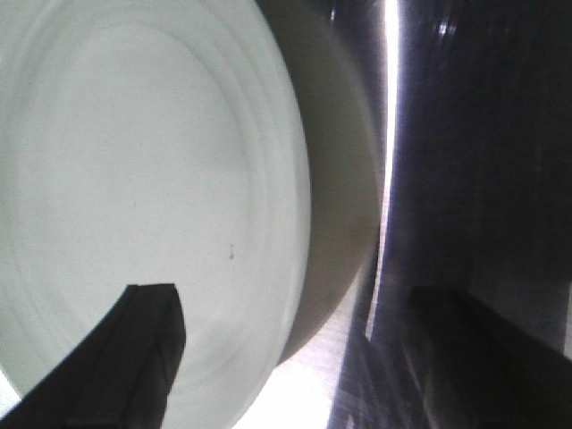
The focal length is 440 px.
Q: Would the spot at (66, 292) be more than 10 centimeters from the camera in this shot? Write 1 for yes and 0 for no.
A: 1
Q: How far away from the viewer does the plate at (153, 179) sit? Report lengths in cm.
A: 18.3 centimeters, roughly.
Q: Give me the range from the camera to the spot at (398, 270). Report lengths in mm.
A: Maybe 129 millimeters.
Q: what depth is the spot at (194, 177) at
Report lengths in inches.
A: Depth: 6.7 inches.
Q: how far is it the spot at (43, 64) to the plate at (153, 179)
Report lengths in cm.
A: Looks like 9.3 centimeters.
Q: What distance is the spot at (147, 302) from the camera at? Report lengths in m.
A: 0.096 meters.
